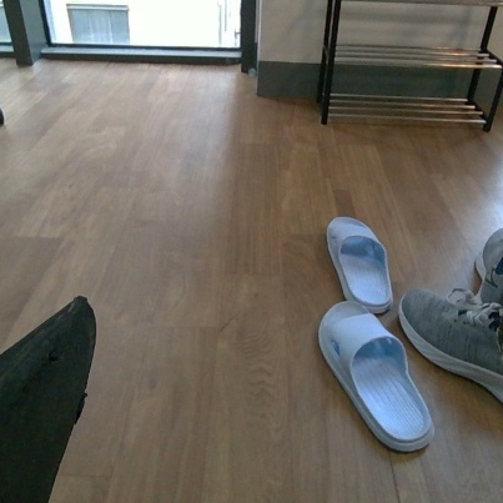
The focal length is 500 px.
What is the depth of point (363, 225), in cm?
97.6
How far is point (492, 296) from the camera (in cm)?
74.9
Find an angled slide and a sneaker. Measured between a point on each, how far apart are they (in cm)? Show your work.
Angled slide: at (366, 356), depth ≈ 69.6 cm
Sneaker: at (454, 335), depth ≈ 70.7 cm
Gap across the image ≈ 13.2 cm
Depth gap = 70.7 − 69.6 = 1.1 cm
Straight-line distance = √(gap across the image² + depth gap²) = √(13.2² + 1.1²) = 13.2 cm
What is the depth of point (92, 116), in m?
1.494
